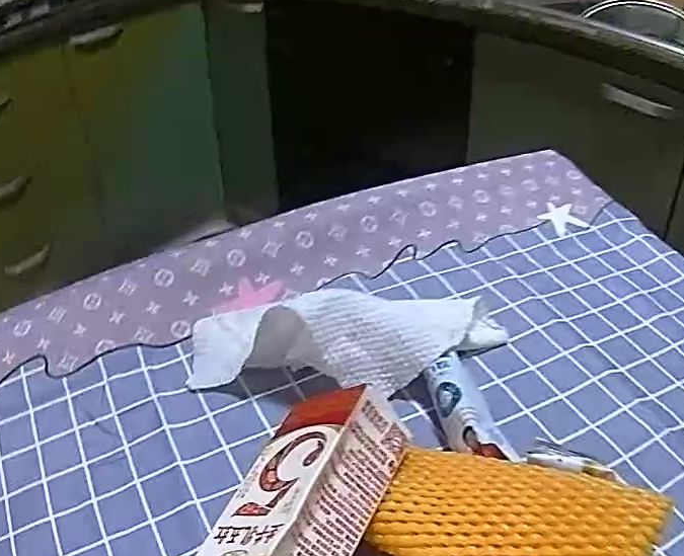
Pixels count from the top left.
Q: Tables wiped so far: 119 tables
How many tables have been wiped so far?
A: So far, 119 tables have been wiped.
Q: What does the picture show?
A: A kitchen table with a checked cloth holds a crumpled white sheet, a carton, a tube-like item and something in yellow foam netting, with cabinets behind.
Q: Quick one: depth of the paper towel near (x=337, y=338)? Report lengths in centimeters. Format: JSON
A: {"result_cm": 33.2}
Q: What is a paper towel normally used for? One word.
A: Wiping
